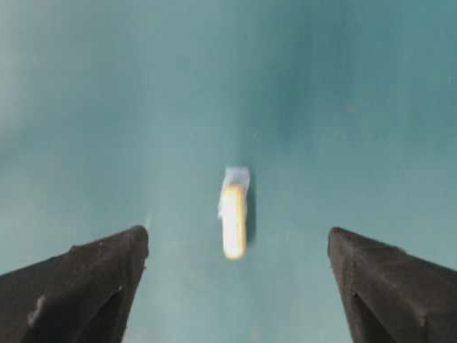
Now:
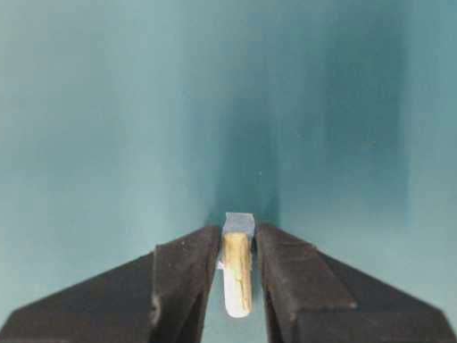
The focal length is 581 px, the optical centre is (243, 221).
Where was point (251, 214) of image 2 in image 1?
[249, 170]
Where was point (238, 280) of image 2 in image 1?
[235, 225]
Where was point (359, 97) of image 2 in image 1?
[335, 74]
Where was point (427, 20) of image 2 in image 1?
[390, 11]
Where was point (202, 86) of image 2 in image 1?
[207, 64]
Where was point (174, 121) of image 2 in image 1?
[184, 92]
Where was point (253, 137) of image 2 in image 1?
[249, 106]
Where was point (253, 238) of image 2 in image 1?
[248, 191]
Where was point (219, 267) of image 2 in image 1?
[219, 214]
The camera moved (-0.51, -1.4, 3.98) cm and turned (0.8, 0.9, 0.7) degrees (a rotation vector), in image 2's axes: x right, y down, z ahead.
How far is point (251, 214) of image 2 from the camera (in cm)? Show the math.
In image 1: (249, 170)
Lens distortion: small
Corrected for the turn = (249, 170) rotated by (-0.8, -0.9, -0.7) degrees = (239, 178)
Shift in y = 178 - 214 = -36 px
Pixels from centre = 178 - 221 = -43 px
Depth = (focal length * move down - pixels from centre * move ahead) / shift = (581 * (-1.4) - (-43) * 3.98) / (-36) = (-813.4 - (-171.14)) / (-36) = -642.26 / (-36) = 17.8 cm
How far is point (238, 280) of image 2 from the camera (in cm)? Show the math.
In image 1: (235, 225)
Lens distortion: small
Corrected for the turn = (235, 225) rotated by (-0.8, -0.9, -0.7) degrees = (226, 233)
Shift in y = 233 - 280 = -47 px
Pixels from centre = 233 - 221 = 12 px
Depth = (focal length * move down - pixels from centre * move ahead) / shift = (581 * (-1.4) - 12 * 3.98) / (-47) = (-813.4 - 47.76) / (-47) = -861.16 / (-47) = 18.3 cm
